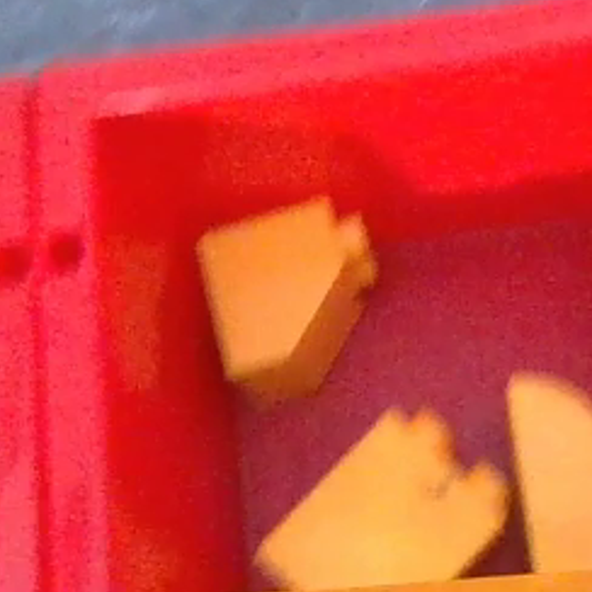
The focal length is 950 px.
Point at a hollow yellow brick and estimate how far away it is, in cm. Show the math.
Position in the image: (289, 270)
Edges: (273, 212), (317, 386)
Size in pixels = √((317 − 273)² + (386 − 212)²) = 179 px
Physical size ≈ 4.1 cm
Distance = focal length × physical size ÷ size in pixels = 950 × 4.1 ÷ 179 = 21.8 cm
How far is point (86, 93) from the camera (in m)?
0.160
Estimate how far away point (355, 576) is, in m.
0.181
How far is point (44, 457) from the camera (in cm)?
14.7
